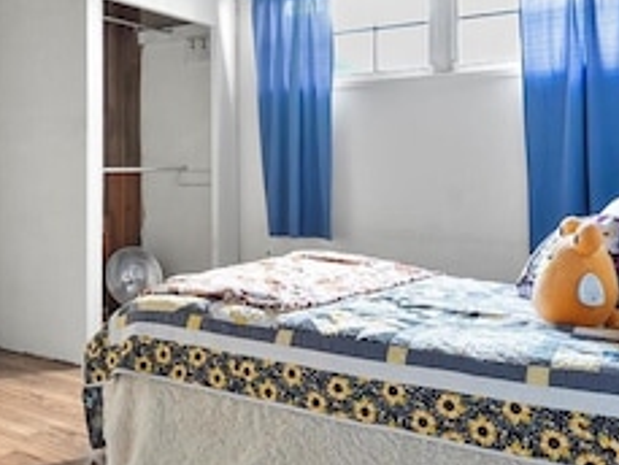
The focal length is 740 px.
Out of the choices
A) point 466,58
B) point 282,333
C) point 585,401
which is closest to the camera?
point 585,401

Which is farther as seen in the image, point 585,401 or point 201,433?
point 201,433

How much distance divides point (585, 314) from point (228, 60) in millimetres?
3163

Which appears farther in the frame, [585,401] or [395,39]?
[395,39]

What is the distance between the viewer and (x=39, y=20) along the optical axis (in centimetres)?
385

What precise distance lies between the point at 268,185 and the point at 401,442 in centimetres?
289

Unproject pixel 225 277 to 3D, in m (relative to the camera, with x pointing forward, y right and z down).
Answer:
(2.81, -0.33, 0.16)

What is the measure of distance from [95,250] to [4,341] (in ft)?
2.87

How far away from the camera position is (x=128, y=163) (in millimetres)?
4465

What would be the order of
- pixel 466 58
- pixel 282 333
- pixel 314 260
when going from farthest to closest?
pixel 466 58 → pixel 314 260 → pixel 282 333

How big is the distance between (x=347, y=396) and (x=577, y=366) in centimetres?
59

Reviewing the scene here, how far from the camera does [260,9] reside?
4783 mm

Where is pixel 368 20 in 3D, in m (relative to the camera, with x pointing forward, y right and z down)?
(4.61, 0.35, -1.33)

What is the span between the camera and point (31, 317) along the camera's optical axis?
13.3 feet

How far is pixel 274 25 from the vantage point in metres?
4.74

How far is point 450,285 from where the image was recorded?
3.11 m

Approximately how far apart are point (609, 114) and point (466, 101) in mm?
757

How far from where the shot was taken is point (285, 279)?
2844 millimetres

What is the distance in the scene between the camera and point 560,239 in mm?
2586

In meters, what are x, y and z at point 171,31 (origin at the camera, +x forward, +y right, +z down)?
(4.64, -0.90, -1.32)

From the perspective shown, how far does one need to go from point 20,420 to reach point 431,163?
2.69 m

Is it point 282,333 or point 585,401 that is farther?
point 282,333

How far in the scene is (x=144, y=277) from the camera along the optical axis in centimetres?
412
